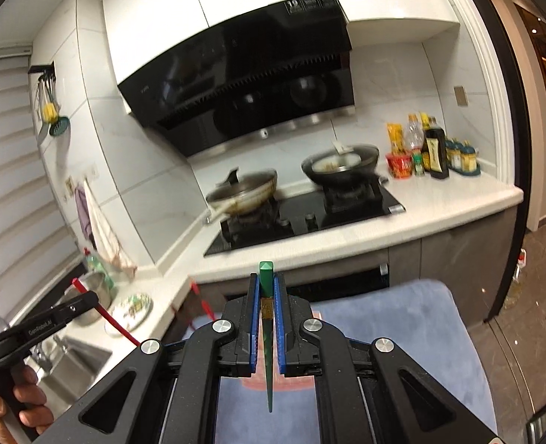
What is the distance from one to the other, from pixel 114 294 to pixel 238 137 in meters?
0.912

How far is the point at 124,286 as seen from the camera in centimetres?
82.0

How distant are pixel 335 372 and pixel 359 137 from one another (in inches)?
45.89

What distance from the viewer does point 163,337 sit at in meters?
0.557

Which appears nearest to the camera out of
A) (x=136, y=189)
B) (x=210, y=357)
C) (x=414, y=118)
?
(x=210, y=357)

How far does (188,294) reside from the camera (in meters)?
0.744

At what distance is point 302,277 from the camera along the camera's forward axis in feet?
2.360

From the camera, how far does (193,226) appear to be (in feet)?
3.610

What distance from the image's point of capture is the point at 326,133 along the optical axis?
1058 mm

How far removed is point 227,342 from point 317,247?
2.043ft

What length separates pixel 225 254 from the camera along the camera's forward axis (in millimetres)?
816

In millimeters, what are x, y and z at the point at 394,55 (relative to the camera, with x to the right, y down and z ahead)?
(617, -837, 820)

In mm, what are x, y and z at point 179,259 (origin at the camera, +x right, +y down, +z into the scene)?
(-389, 157, 903)

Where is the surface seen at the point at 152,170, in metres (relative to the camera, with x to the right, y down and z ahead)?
(-0.518, -0.226, 0.888)

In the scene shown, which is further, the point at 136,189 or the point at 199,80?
the point at 136,189

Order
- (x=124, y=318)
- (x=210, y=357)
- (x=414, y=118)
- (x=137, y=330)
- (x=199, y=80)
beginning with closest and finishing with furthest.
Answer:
1. (x=210, y=357)
2. (x=137, y=330)
3. (x=124, y=318)
4. (x=199, y=80)
5. (x=414, y=118)

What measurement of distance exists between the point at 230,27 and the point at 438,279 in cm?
113.8

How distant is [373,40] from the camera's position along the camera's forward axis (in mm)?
800

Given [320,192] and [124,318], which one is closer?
[124,318]

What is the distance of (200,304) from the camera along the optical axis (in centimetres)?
79.9

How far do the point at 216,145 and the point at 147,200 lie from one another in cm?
44.1

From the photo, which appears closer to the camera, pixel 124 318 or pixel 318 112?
pixel 124 318

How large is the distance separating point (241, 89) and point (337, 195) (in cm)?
59.1
